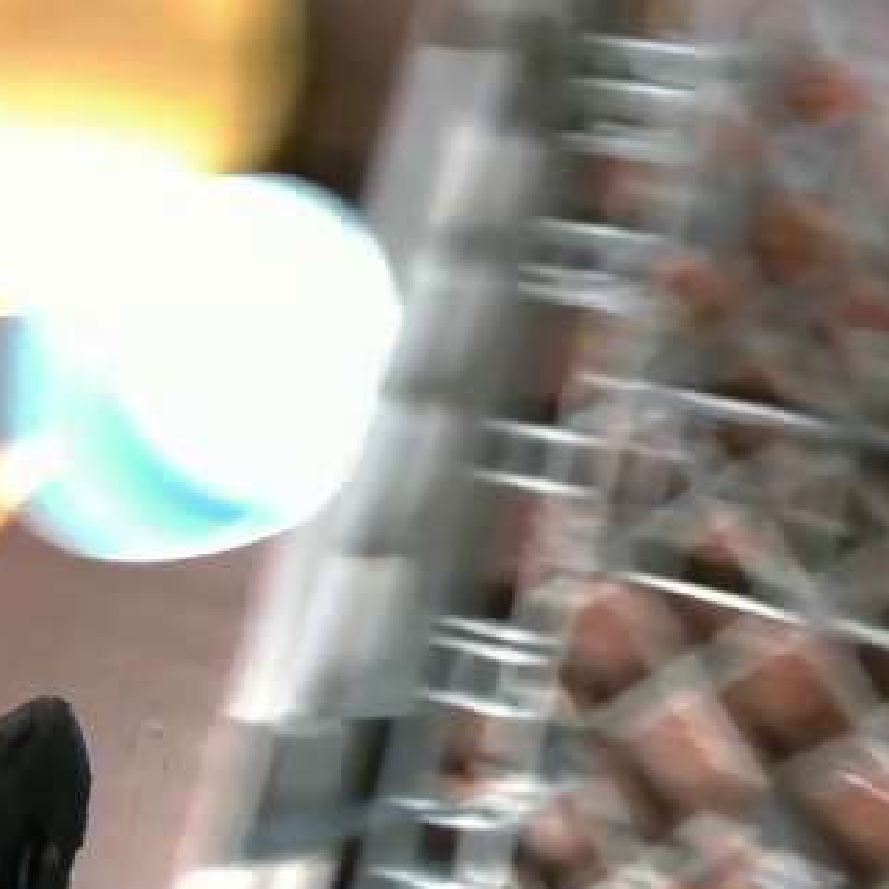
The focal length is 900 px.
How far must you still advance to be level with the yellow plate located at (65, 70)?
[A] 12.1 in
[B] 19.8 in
A
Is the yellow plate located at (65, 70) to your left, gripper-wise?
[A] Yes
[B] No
A
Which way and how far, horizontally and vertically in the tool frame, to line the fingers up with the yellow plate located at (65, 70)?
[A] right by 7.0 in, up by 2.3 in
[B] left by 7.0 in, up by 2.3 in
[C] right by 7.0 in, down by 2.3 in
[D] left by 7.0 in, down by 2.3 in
B
